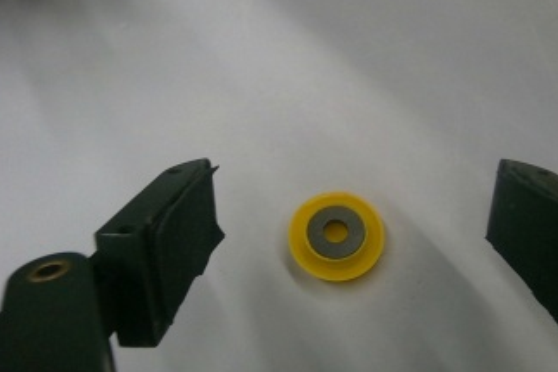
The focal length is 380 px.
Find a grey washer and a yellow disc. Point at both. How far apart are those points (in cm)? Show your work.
Grey washer: pixel (337, 213), depth ≈ 12.0 cm
Yellow disc: pixel (332, 270), depth ≈ 11.1 cm
Gap in the image plane ≈ 1.6 cm
Depth gap = 12.0 - 11.1 = 0.9 cm
Straight-line distance = √(gap in the image plane² + depth gap²) = √(1.6² + 0.9²) = 1.8 cm
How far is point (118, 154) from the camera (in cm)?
14.3
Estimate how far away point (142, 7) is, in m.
0.196
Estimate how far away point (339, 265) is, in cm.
11.2
